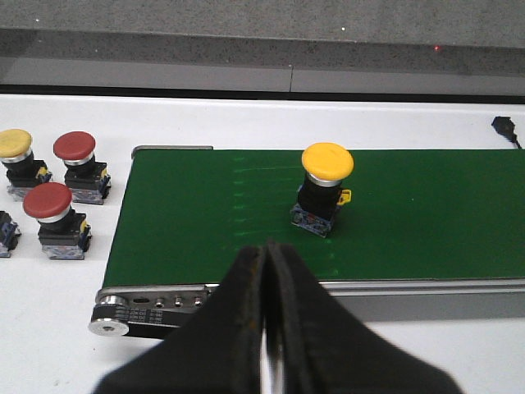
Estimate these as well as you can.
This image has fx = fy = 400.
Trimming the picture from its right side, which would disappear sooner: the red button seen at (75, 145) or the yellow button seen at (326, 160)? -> the yellow button
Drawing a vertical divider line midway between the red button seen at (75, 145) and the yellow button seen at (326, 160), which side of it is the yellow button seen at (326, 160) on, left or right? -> right
